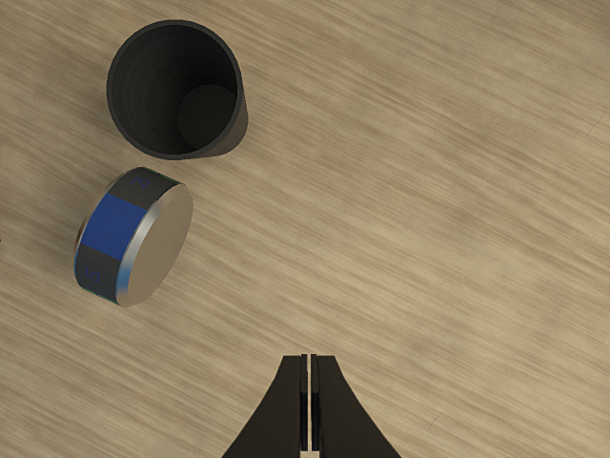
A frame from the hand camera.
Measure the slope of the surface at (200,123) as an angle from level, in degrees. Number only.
0
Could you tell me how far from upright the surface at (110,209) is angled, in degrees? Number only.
67
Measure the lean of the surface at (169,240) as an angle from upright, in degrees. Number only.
0
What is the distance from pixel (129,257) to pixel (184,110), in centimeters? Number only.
13
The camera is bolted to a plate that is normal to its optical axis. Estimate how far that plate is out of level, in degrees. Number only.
4
